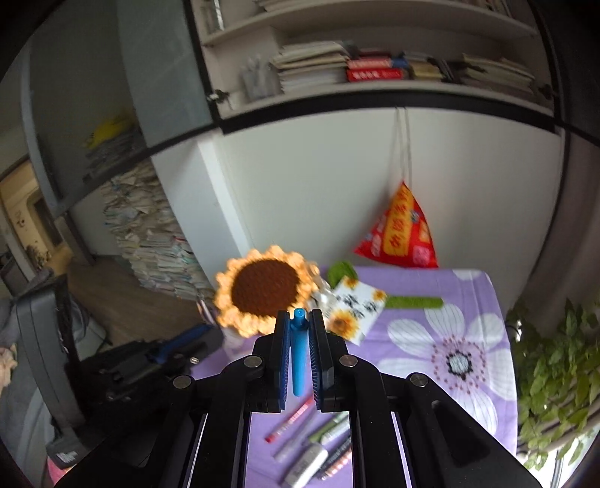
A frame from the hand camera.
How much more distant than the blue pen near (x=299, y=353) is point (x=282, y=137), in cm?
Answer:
42.3 cm
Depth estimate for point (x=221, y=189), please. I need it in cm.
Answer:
66.3 cm
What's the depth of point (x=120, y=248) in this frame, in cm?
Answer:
127.2 cm
